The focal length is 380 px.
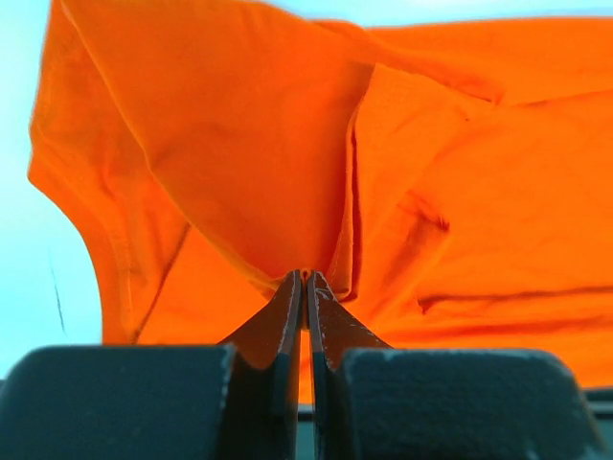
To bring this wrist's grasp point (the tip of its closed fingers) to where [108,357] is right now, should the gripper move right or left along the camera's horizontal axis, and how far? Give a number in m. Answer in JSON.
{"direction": "left", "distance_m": 0.016}

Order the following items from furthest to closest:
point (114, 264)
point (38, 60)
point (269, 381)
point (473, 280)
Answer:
1. point (473, 280)
2. point (114, 264)
3. point (38, 60)
4. point (269, 381)

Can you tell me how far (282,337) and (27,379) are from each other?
5.4 cm

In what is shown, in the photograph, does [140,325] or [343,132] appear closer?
[343,132]

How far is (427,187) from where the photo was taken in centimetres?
23.9

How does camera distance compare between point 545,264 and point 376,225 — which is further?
point 545,264

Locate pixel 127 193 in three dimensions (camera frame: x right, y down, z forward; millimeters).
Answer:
(-106, -25, 219)

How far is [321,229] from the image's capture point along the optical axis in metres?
0.227

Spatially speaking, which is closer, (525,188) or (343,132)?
(343,132)

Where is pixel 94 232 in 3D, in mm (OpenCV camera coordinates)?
(-131, -2, 227)

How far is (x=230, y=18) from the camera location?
195 millimetres

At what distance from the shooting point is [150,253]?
23.2cm

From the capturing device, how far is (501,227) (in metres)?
0.255

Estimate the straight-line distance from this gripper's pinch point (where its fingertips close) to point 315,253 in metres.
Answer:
0.079

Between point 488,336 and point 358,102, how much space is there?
0.650 feet

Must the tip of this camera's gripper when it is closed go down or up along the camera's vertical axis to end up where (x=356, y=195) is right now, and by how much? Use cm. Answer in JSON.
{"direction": "up", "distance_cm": 4.1}

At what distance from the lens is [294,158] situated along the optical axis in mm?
218

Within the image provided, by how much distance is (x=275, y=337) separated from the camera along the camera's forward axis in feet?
0.268

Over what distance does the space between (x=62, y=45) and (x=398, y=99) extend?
0.180 metres

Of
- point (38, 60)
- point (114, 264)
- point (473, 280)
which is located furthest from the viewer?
point (473, 280)

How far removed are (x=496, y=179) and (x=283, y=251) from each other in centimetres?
14.5

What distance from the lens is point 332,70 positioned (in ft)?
0.683

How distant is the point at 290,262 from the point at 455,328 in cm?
14.2

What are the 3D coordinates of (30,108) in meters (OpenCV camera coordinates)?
(-0.154, -0.070, 0.205)

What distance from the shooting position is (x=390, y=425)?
0.098ft

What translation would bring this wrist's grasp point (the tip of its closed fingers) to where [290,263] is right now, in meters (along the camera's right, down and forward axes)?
(-0.009, -0.001, 0.075)

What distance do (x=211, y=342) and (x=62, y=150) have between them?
0.150 metres
